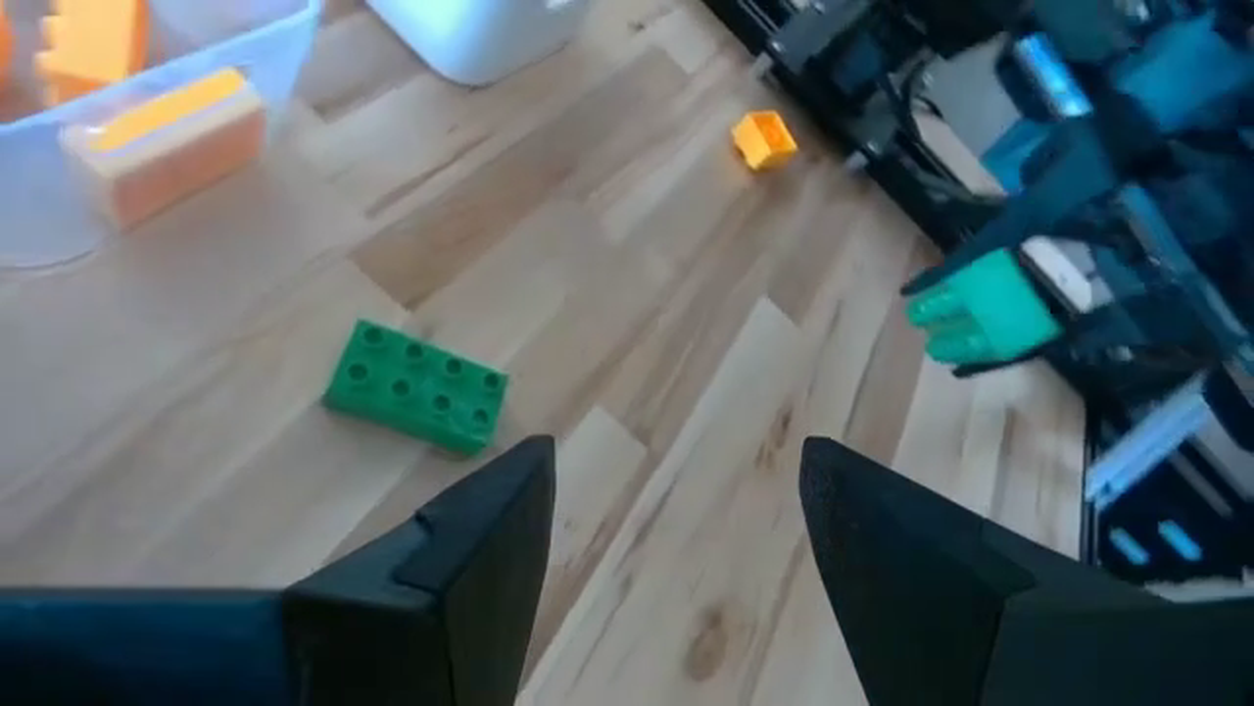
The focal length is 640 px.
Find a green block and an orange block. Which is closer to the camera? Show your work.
Green block: pixel (406, 385), depth ≈ 24.6 cm
Orange block: pixel (93, 57), depth ≈ 22.0 cm
Depths: 22.0 < 24.6
Closer: orange block
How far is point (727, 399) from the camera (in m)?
0.354
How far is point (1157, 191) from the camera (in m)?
0.229
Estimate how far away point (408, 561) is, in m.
0.064
